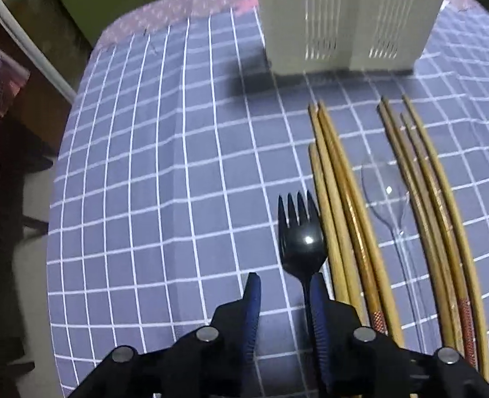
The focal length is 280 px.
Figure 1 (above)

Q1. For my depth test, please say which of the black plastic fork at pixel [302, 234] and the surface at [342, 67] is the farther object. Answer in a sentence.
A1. That would be the surface at [342, 67].

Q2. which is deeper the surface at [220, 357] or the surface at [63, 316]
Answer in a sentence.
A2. The surface at [63, 316], it's more distant.

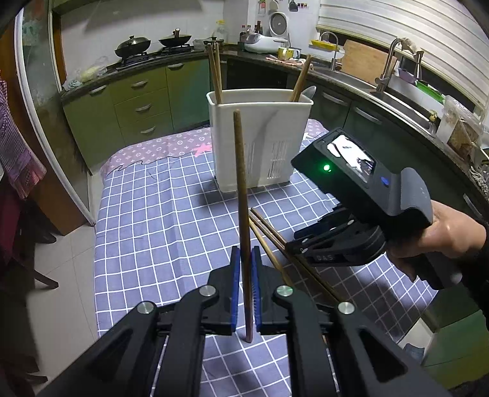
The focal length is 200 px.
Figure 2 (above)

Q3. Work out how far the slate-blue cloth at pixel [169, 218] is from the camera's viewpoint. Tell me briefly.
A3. Maybe 29.5 centimetres.

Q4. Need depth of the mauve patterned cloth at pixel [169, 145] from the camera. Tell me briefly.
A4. 43.1 centimetres from the camera.

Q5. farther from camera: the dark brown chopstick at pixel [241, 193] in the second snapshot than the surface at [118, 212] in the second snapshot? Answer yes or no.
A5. no

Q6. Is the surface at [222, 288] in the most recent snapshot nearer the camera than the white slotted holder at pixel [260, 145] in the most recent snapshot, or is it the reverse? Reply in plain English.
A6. The surface at [222, 288] in the most recent snapshot, it seems.

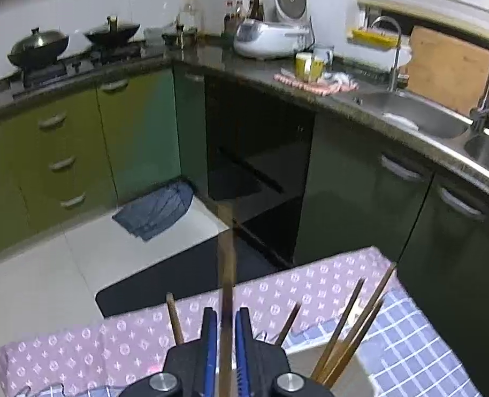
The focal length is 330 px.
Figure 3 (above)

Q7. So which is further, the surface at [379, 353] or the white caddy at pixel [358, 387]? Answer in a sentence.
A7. The surface at [379, 353] is the farther one.

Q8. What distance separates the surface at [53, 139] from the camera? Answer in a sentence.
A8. The depth is 130.3 centimetres.

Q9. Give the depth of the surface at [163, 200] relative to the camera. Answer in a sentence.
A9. I'd estimate 182.1 centimetres.

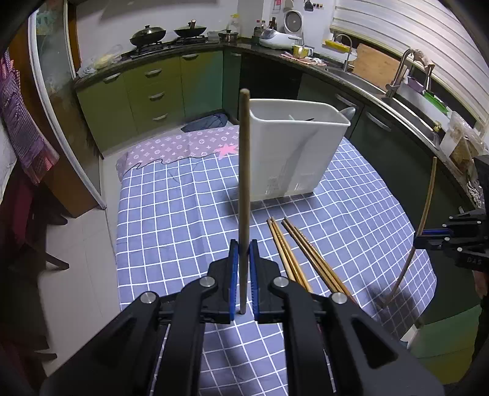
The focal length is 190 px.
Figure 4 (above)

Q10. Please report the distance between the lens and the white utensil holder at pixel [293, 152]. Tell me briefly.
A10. Roughly 23.8 centimetres from the viewpoint.

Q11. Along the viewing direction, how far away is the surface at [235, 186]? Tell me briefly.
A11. About 34.0 centimetres from the camera.

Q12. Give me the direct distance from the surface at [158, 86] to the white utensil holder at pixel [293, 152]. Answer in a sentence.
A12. I get 150.8 centimetres.

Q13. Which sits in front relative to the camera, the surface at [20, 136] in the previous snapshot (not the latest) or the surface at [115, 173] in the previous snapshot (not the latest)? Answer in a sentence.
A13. The closer one is the surface at [20, 136] in the previous snapshot (not the latest).

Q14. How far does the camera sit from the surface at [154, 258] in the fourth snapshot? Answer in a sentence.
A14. The camera is 24.8 centimetres from the surface at [154, 258] in the fourth snapshot.

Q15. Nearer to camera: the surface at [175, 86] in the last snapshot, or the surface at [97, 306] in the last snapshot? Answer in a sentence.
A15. That's the surface at [97, 306] in the last snapshot.

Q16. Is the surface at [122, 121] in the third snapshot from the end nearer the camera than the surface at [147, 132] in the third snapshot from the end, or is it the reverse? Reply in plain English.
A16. Looks like the surface at [122, 121] in the third snapshot from the end.

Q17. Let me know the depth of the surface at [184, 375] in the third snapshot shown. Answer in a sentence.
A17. Its depth is about 8.0 centimetres.

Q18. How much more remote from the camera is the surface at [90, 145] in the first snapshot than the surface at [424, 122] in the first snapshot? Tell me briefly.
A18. 5.8 centimetres more distance.

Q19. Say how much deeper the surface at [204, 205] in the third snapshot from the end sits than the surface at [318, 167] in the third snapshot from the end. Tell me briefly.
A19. Something like 17.5 centimetres.

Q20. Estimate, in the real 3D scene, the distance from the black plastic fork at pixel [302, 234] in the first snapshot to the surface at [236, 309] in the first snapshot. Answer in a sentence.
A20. They're about 8.1 centimetres apart.

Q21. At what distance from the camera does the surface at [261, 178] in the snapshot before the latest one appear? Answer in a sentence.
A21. That's 130.6 centimetres.

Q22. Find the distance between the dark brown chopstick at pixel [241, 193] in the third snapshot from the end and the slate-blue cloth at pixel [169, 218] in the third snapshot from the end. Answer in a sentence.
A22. That's roughly 20.3 centimetres.

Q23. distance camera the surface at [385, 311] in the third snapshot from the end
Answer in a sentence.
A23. Its depth is about 19.8 centimetres.

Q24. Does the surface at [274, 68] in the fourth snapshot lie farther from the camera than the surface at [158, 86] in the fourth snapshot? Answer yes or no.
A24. no

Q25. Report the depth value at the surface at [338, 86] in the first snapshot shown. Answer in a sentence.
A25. I'd say 20.6 centimetres.

